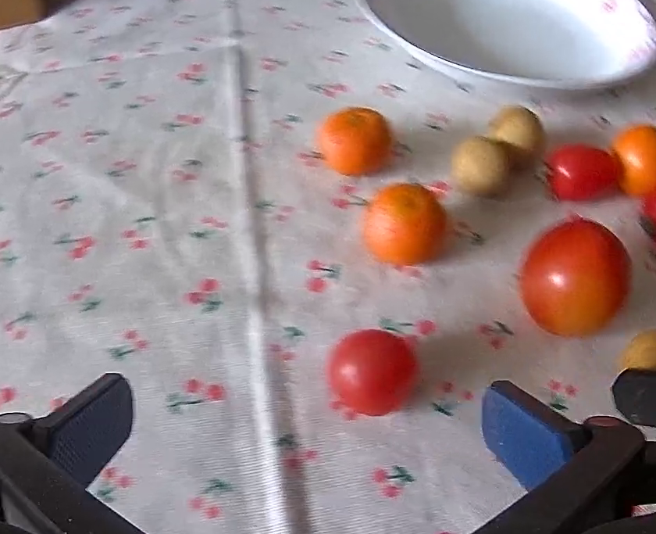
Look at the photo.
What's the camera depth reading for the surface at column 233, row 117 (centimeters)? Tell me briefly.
Roughly 28.8 centimeters.
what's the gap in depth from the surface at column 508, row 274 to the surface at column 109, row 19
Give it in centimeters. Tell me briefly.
My estimate is 13.4 centimeters.
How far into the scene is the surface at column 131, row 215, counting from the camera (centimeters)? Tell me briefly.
24.8 centimeters, roughly.
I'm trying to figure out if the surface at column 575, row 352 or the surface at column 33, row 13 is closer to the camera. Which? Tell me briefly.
The surface at column 575, row 352 sits closer.
